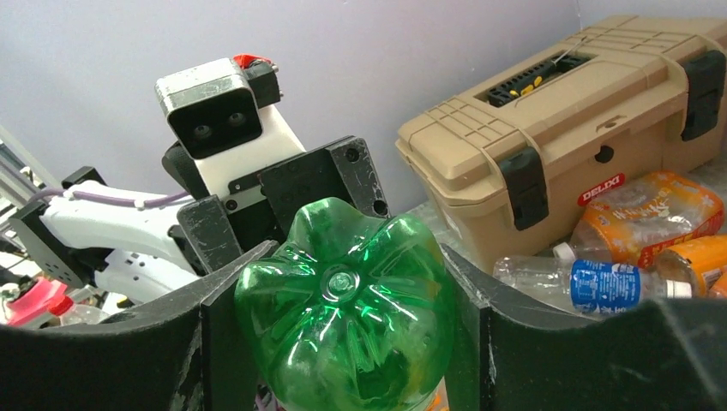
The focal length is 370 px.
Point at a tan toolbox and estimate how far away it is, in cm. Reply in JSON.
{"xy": [513, 157], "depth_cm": 45.0}
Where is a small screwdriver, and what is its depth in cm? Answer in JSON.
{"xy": [525, 85], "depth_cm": 54.8}
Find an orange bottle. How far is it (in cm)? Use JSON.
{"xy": [693, 261], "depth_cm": 41.1}
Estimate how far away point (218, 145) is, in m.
0.198
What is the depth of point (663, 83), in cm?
46.6
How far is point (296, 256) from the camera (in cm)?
10.6
